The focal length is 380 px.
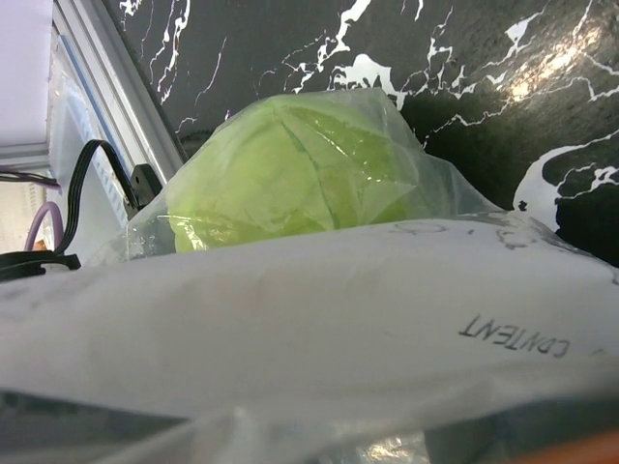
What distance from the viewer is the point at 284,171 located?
110mm

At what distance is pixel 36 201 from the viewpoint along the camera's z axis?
0.580m

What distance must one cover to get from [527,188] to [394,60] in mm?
68

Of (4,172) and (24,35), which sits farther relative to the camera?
(4,172)

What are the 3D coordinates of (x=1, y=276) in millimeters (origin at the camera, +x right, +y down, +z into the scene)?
(-178, 23, 214)

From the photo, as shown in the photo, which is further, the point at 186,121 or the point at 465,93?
the point at 186,121

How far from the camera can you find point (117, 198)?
0.385 meters

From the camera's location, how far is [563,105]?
4.41 inches

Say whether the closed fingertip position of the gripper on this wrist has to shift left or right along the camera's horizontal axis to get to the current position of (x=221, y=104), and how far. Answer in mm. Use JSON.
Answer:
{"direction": "left", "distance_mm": 54}

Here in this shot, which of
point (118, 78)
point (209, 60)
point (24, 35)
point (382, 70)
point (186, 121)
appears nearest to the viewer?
point (382, 70)

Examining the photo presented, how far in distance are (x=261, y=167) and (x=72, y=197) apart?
0.684ft

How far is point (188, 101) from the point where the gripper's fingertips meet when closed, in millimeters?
172

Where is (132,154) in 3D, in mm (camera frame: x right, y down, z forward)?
(-163, -74, 338)

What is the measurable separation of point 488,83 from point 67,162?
0.512 meters

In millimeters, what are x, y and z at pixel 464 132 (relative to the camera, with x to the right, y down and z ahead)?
(54, -37, 134)

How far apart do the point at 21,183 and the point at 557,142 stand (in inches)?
25.66

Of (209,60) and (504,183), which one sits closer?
(504,183)

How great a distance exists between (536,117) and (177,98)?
0.740ft

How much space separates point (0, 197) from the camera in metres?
0.532

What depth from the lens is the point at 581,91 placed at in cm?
10.8

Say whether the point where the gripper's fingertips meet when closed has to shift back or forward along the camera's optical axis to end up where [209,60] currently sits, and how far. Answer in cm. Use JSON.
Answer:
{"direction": "forward", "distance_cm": 7.6}

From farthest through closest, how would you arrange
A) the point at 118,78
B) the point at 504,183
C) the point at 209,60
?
1. the point at 118,78
2. the point at 209,60
3. the point at 504,183

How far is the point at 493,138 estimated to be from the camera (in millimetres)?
128

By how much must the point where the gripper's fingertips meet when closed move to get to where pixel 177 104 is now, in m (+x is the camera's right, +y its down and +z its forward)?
(-0.093, -0.111, 0.114)

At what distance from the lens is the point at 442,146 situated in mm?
141

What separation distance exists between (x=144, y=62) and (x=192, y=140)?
0.079 m

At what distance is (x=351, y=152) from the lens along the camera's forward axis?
11.4 centimetres
